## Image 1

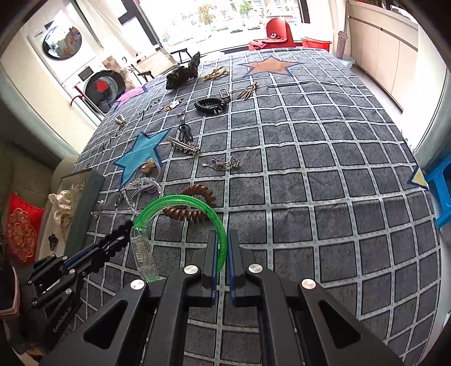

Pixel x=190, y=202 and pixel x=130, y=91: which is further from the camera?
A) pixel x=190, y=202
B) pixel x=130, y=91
B) pixel x=130, y=91
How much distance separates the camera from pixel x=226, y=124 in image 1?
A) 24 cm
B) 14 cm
A) 24 cm
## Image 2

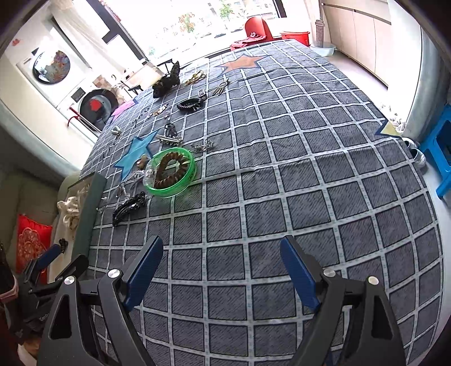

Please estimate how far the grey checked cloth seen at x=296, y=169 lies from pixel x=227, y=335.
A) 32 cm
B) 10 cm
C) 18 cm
C) 18 cm
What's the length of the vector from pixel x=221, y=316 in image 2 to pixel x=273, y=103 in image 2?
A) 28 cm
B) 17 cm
A) 28 cm
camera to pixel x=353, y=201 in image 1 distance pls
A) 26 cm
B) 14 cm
B) 14 cm
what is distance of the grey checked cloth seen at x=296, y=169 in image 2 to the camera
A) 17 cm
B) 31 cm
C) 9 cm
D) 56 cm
A) 17 cm
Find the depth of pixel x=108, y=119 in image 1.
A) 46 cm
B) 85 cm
A) 46 cm
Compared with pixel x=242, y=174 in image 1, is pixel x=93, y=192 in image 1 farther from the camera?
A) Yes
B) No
A) Yes
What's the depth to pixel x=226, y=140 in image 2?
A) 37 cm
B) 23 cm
B) 23 cm
